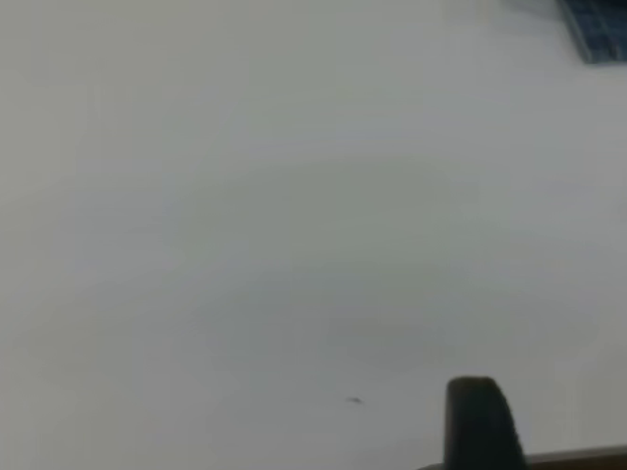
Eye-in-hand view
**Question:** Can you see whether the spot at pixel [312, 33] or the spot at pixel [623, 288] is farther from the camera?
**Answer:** The spot at pixel [312, 33], I'd say.

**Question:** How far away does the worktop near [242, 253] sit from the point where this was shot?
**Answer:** I'd estimate 16.9 inches.

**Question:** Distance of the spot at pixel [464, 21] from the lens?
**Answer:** Roughly 19.7 inches from the viewpoint.

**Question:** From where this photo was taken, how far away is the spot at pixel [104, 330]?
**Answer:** Close to 16.1 inches.

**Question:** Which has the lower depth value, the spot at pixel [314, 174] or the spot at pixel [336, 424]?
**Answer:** Pretty sure it's the spot at pixel [336, 424].

